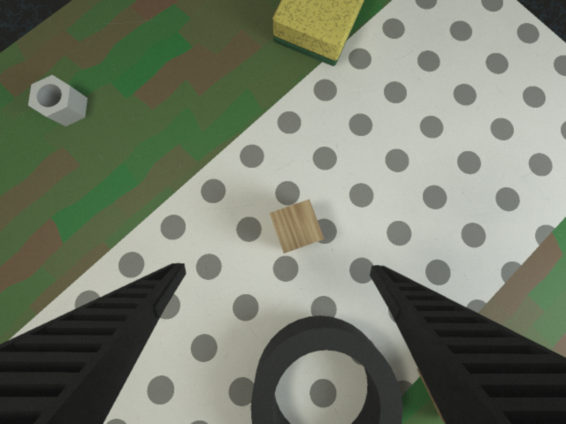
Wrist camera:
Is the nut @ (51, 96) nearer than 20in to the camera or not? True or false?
True
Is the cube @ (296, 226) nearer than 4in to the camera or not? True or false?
False
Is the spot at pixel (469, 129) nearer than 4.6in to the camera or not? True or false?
False
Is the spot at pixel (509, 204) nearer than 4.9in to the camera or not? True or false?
False
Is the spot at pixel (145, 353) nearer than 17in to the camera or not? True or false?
True
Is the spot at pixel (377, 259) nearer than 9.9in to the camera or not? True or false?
True
